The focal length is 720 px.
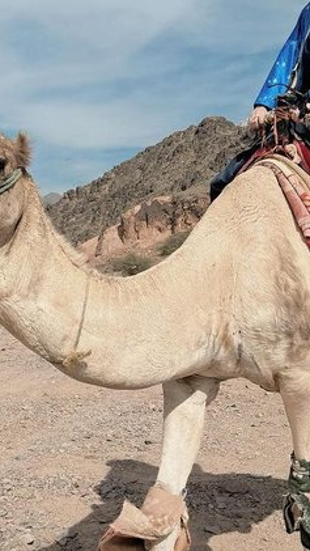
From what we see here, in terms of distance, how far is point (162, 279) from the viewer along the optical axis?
317cm

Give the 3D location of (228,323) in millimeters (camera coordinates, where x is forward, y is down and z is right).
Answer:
(3259, 217, 331)

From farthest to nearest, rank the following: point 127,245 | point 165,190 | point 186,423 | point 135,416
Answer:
point 165,190, point 127,245, point 135,416, point 186,423

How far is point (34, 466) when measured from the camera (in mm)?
6012

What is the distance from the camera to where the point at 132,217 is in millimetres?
41018

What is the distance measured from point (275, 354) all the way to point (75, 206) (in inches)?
2283

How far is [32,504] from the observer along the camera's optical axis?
5201mm

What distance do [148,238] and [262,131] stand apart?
3564 cm

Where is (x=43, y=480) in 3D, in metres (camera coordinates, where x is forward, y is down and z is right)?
(5.66, 1.59, -0.87)

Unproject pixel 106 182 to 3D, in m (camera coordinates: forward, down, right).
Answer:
(61.21, -7.99, -4.15)

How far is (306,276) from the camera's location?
340 centimetres

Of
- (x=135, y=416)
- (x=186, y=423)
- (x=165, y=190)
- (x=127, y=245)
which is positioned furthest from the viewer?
(x=165, y=190)

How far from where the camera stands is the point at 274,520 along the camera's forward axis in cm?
525

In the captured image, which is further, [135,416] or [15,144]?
[135,416]

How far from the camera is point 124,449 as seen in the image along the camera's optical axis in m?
6.65

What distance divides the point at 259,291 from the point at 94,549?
7.57 ft

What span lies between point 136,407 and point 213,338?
525 centimetres

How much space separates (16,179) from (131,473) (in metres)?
3.76

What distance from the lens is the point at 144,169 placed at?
59723 millimetres

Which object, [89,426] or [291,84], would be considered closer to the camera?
[291,84]

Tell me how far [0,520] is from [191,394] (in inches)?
84.5

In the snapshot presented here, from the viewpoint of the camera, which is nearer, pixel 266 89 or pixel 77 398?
pixel 266 89

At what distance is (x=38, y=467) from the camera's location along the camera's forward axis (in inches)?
236
